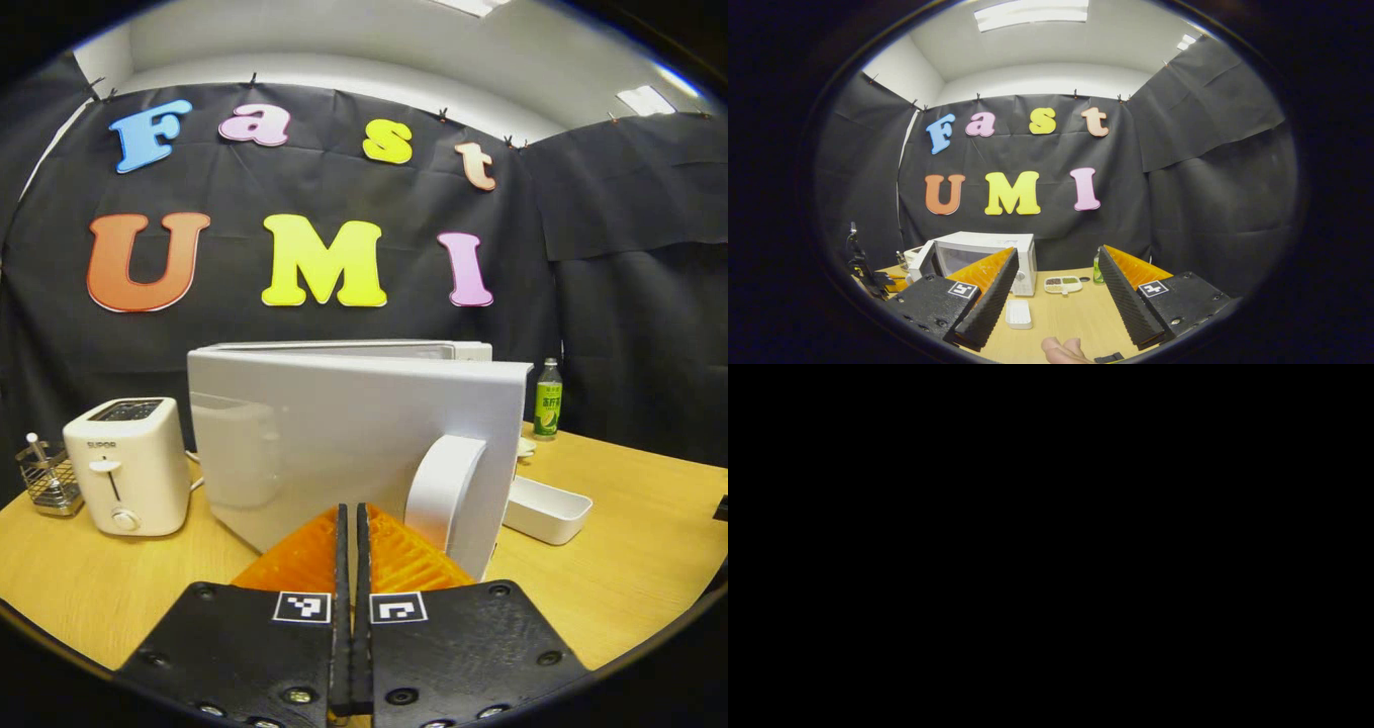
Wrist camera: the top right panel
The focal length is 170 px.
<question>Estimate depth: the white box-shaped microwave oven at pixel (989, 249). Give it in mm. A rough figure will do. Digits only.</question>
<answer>530</answer>
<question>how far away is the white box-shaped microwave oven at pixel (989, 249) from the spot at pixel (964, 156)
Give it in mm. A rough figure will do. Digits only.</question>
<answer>772</answer>
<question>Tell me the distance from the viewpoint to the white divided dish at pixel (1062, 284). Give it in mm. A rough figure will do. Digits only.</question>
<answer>595</answer>
